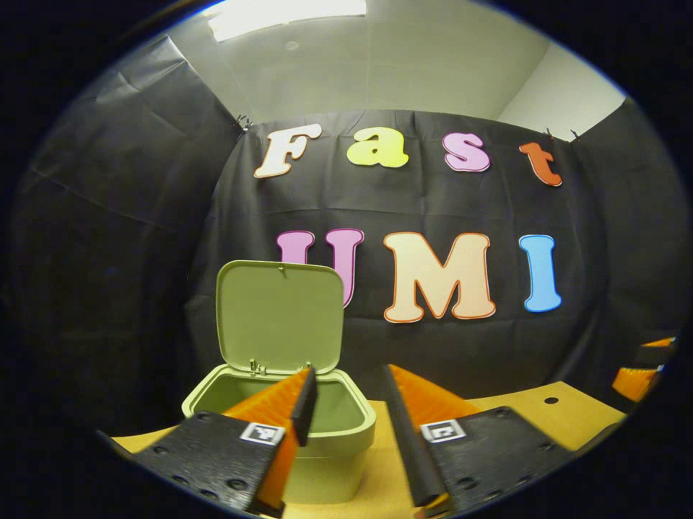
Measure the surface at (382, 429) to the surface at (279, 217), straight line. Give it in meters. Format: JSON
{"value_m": 0.798}
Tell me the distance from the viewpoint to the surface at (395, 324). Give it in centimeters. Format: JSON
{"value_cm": 63.2}
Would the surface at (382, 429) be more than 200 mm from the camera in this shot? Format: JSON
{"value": true}
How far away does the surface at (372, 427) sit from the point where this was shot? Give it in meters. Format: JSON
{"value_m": 0.164}
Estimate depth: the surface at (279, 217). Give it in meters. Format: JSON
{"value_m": 0.766}
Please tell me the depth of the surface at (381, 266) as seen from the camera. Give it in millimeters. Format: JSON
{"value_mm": 663}
